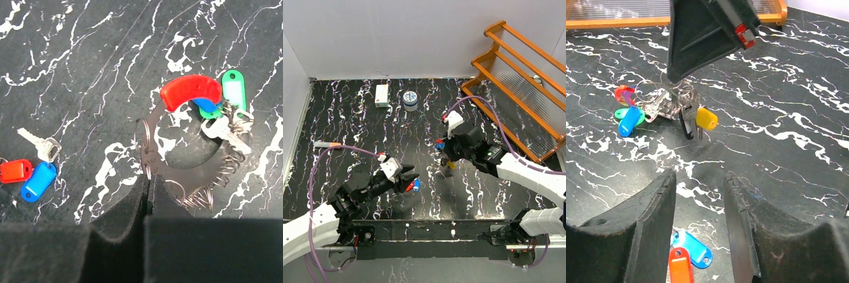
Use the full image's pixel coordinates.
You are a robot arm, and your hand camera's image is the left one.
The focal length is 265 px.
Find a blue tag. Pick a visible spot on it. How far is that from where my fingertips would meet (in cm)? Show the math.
Where the fingertips would meet: pixel (150, 180), depth ~ 14.9 cm
Blue tag: pixel (38, 181), depth ~ 27.7 cm
Forward = object depth - fingertip depth = 27.7 - 14.9 = 12.8 cm
Right of the fingertips ~ -12.5 cm
Down from the fingertips ~ 1.7 cm
Total distance = sqrt(forward**2 + right**2 + down**2) = sqrt(12.8**2 + (-12.5)**2 + 1.7**2) = 18.0 cm
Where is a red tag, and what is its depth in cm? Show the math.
Position in the image: (14, 171)
Edge pixels: (13, 160), (17, 182)
Size in pixels = sqrt((17 - 13)**2 + (182 - 160)**2) = 22 px
Physical size ~ 2.2 cm
Depth = focal length * physical size / size in pixels = 265 * 2.2 / 22 = 26.5 cm
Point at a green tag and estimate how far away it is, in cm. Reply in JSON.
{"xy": [233, 91], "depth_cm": 26.3}
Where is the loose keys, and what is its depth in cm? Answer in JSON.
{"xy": [42, 146], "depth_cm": 28.1}
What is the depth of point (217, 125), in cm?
25.0
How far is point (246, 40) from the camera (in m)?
0.271
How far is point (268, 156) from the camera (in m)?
0.265
